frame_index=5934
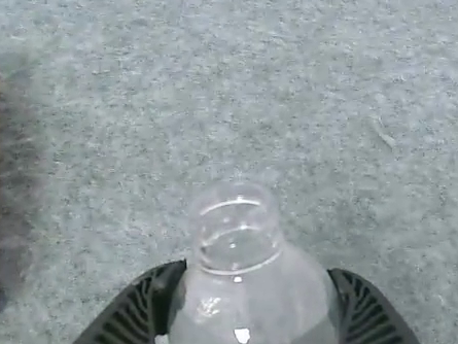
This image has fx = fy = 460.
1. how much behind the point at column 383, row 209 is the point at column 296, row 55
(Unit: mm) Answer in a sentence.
Along the viewing axis, the point at column 296, row 55 lies beyond the point at column 383, row 209 by 69 mm.
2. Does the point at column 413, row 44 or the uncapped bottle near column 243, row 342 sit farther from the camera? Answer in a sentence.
For the point at column 413, row 44 versus the uncapped bottle near column 243, row 342, the deeper object is the point at column 413, row 44.
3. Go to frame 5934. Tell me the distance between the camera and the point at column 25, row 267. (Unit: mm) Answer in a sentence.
The point at column 25, row 267 is at a depth of 245 mm.
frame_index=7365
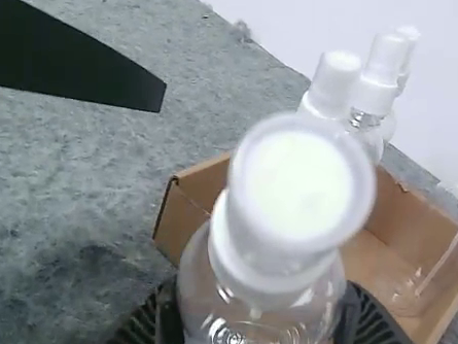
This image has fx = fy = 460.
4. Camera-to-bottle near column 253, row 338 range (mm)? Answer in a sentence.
In this image, the depth of the bottle near column 253, row 338 is roughly 110 mm.
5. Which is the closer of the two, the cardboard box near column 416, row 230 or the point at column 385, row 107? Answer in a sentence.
Measured from the camera, the closer of the cardboard box near column 416, row 230 and the point at column 385, row 107 is the point at column 385, row 107.
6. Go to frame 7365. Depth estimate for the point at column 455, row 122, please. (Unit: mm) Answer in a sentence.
Relative to the camera, the point at column 455, row 122 sits at a depth of 432 mm.
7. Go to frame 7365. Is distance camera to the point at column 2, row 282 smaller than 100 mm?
no
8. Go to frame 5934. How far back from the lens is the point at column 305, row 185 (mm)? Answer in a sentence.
Seen from the camera, the point at column 305, row 185 lies at a depth of 266 mm.
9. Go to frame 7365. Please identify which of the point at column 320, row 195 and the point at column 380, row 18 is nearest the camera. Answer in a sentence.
Of the point at column 380, row 18 and the point at column 320, row 195, the one nearer the lens is the point at column 320, row 195.
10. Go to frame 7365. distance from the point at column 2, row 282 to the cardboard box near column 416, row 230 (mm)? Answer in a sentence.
In the real scene, the point at column 2, row 282 and the cardboard box near column 416, row 230 are separated by 253 mm, point to point.
